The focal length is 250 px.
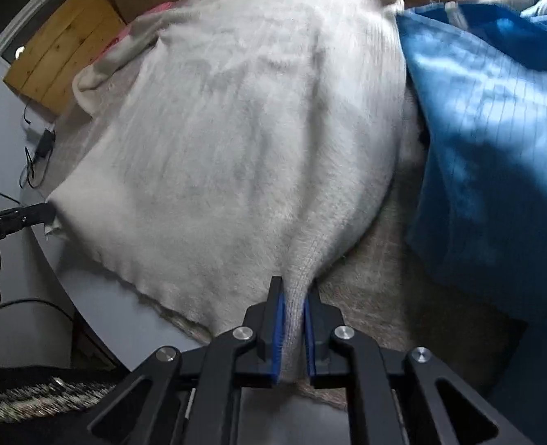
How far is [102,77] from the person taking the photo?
355mm

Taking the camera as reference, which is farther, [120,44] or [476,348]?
[120,44]

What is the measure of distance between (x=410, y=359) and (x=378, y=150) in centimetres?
10.5

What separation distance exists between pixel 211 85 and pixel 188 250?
143 millimetres

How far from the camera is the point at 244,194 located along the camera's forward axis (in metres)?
0.152

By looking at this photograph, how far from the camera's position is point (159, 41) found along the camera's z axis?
0.285 meters

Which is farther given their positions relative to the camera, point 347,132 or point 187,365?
point 347,132

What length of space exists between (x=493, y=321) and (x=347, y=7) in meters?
0.286

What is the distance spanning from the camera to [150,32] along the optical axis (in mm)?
303

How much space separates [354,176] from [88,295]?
10.50 inches

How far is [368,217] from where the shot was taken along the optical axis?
12.4cm

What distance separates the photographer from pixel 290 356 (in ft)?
0.331

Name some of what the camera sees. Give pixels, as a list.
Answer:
- wooden pallet panel [61,45]

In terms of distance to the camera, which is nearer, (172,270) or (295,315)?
(295,315)

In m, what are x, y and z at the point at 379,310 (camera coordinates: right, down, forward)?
(0.054, 0.045, 0.115)

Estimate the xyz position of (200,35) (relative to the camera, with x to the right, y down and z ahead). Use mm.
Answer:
(-97, -231, 241)

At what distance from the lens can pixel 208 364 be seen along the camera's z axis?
0.065m

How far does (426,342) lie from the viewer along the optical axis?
0.332 feet
